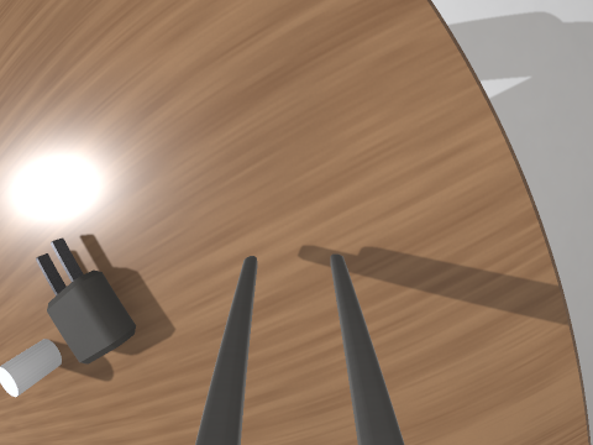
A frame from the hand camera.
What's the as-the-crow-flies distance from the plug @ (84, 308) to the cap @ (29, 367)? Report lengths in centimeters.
5.3 centimetres
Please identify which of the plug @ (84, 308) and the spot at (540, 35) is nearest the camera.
the plug @ (84, 308)
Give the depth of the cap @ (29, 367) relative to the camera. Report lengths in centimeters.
12.2 centimetres
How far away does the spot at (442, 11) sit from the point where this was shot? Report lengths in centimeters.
65.6 centimetres
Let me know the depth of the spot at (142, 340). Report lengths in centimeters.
13.0 centimetres
